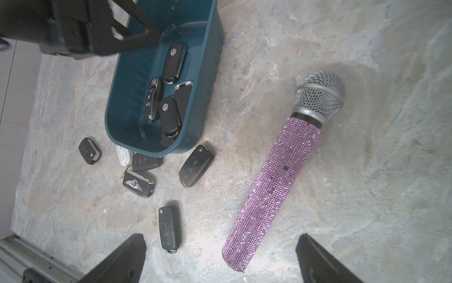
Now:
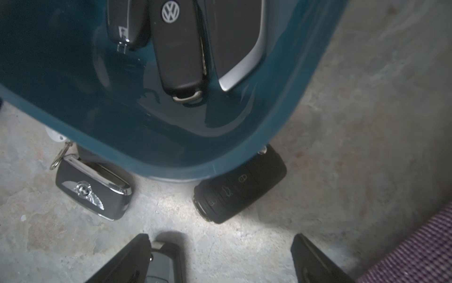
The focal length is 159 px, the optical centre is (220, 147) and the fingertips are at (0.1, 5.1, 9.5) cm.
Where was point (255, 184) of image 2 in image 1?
[200, 163]
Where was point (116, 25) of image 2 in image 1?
[147, 115]
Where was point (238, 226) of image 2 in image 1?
[201, 190]
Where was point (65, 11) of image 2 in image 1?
[129, 114]
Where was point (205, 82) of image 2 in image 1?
[179, 128]
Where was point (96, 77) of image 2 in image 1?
[140, 134]
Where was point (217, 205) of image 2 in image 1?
[187, 177]
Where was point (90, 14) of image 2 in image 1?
[138, 113]
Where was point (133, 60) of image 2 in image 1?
[154, 125]
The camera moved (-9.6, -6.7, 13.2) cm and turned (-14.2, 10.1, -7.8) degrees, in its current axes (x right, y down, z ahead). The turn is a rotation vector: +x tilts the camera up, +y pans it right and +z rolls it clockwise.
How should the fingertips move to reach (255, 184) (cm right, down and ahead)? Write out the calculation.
In image 1: (200, 163)
Lens distortion: small
With the camera's turn undone = (200, 163) rotated by (14.2, -10.1, 7.8) degrees = (171, 118)
Parallax in x = 171 − 255 = -84 px
Pixels from centre = 171 − 220 = -49 px
Depth = (focal length × move right − pixels from centre × move ahead) ÷ parallax = (159 × (-9.6) − (-49) × 13.2) ÷ (-84) = (-1526.4 − (-646.8)) ÷ (-84) = -879.6 ÷ (-84) = 10.5 cm
Right of the camera ≈ 2.3 cm
Down from the camera ≈ 2.2 cm
From the fingertips = (right, down, depth) − fingertips = (2.3, 2.2, 10.5) − (0.1, 5.1, 9.5) = (2.2, -2.9, 1.0) cm
Between the fingers? no
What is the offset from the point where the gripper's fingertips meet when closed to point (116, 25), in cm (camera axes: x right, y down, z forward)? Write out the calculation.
In image 1: (147, 115)
Lens distortion: small, but non-square pixels can throw off triangulation
Estimated depth ≈ 11.1 cm
Right of the camera ≈ -7.2 cm
Down from the camera ≈ -8.0 cm
From the fingertips = (right, down, depth) − fingertips = (-7.2, -8.0, 11.1) − (0.1, 5.1, 9.5) = (-7.3, -13.1, 1.6) cm
Between the fingers? no
